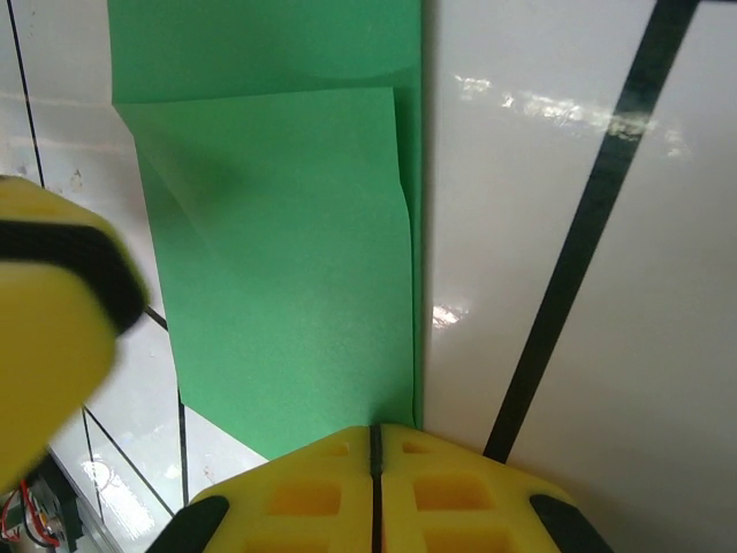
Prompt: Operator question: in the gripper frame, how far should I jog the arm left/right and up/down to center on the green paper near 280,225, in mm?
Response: 20 to the left, 41 up

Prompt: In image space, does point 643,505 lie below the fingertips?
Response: yes

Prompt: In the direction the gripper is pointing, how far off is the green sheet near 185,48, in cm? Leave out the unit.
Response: 4

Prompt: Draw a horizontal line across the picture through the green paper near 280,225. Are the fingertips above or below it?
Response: below

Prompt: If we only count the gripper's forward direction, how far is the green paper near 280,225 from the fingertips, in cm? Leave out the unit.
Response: 2

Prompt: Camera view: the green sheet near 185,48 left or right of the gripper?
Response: left

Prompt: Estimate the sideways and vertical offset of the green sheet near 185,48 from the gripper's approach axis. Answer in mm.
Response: 42 to the left, 74 up

